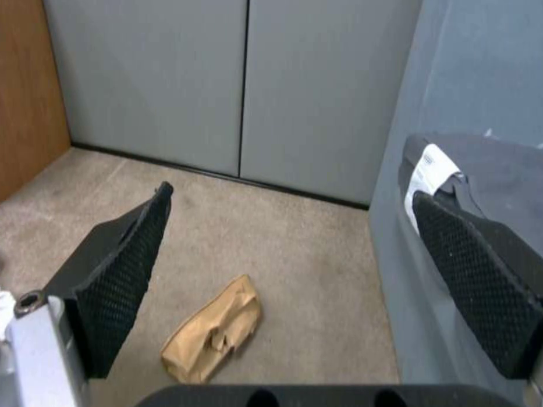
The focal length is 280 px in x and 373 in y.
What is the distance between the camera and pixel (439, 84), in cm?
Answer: It's roughly 54.5 cm from the lens.
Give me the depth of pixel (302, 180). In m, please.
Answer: Depth: 0.871 m.
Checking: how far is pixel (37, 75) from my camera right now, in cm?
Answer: Its depth is about 75.2 cm.
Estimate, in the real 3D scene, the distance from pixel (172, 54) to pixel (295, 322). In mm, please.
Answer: 612 mm
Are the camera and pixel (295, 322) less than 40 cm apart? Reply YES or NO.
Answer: NO.
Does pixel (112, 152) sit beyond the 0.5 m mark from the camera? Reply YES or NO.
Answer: YES.
